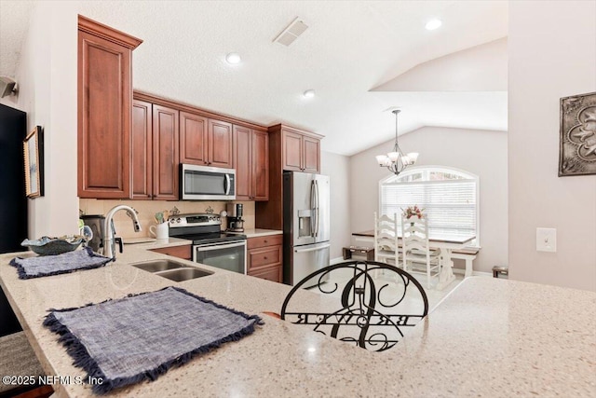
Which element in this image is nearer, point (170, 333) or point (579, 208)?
point (170, 333)

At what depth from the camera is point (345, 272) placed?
17.4 ft

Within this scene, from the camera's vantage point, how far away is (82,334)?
2.08ft

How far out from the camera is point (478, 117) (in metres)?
4.17

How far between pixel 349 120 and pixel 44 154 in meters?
3.76

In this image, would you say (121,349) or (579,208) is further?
(579,208)

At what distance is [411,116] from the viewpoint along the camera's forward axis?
474 centimetres

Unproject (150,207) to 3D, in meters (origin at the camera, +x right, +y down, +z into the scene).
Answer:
(-1.68, 0.10, 3.29)

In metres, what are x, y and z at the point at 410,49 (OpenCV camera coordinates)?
(1.22, -1.61, 3.14)

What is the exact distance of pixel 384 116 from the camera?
15.3ft

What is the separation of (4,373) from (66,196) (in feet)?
3.33

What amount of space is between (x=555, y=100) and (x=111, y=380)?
2.03 meters

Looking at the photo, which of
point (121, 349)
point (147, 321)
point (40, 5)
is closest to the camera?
point (121, 349)

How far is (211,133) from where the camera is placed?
11.6 feet

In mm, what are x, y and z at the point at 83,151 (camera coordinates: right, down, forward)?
(-1368, -303, 1848)

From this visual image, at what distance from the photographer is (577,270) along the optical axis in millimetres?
1403

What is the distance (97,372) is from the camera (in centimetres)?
49

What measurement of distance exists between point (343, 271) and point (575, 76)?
444 centimetres

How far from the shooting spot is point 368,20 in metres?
2.62

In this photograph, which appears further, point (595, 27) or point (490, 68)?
point (490, 68)

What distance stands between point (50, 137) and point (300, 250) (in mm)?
2979

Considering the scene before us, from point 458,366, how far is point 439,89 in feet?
11.8

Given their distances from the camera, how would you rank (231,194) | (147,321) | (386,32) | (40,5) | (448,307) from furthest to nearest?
(231,194), (386,32), (40,5), (448,307), (147,321)
